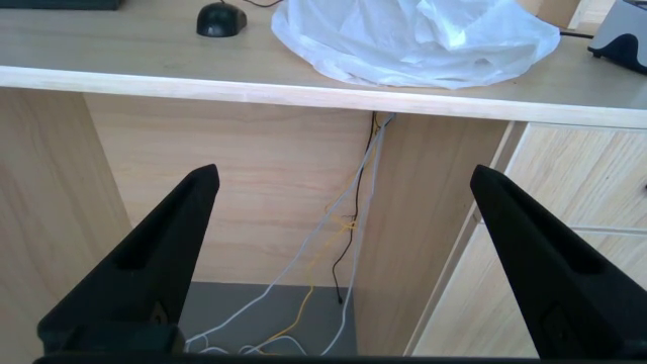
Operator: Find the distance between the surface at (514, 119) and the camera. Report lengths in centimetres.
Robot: ~33.0 cm
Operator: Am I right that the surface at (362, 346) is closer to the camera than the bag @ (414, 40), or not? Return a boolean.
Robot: false
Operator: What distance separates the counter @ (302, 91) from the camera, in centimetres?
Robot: ~28.3 cm
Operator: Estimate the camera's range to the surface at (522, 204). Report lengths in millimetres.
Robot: ~106 mm
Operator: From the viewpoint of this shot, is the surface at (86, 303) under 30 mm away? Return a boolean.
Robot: false
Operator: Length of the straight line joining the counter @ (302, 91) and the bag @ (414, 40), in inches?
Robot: ~3.9 in
